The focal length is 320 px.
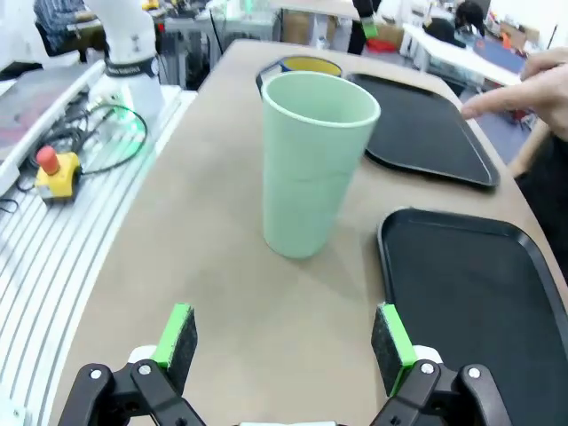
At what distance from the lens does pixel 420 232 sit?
362 mm

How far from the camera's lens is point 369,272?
319 mm

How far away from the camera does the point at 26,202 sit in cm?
49.5

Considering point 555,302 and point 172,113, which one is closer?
point 555,302

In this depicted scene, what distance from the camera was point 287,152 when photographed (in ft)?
0.727

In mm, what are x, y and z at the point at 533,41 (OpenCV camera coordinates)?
(3220, -2317, 2730)

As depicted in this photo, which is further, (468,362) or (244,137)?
(244,137)

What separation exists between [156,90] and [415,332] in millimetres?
730

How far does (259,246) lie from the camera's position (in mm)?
327

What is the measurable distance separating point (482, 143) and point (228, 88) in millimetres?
521

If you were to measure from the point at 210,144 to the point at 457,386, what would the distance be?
419 mm

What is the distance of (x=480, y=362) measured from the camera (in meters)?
0.251

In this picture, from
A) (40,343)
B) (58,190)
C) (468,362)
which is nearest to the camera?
(468,362)

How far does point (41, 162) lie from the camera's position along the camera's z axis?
1.432 ft

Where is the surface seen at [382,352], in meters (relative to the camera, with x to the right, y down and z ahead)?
(0.038, 0.052, 0.114)

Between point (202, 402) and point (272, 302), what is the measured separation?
110mm

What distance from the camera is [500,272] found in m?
0.331

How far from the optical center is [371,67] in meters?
0.746

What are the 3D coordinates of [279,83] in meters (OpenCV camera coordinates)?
(-0.005, -0.108, 0.239)

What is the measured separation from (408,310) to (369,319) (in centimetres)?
4.2

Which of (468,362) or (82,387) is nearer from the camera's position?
(82,387)

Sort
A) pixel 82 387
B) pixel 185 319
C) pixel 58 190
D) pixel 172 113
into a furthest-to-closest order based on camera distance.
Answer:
pixel 172 113
pixel 58 190
pixel 185 319
pixel 82 387

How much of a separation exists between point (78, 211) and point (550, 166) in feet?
2.911
